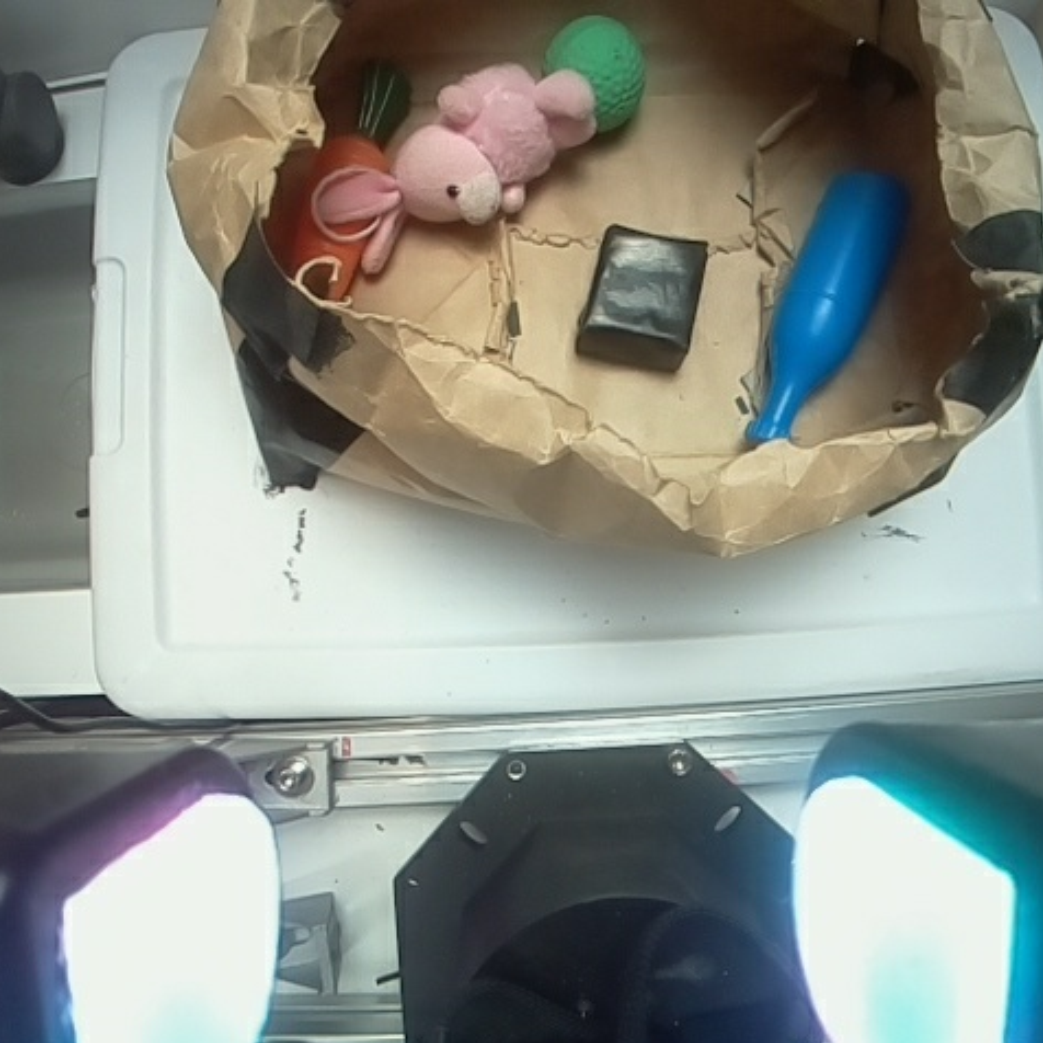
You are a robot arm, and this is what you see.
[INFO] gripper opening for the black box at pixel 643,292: 1.6 in.
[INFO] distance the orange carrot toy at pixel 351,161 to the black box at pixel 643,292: 4.7 in.
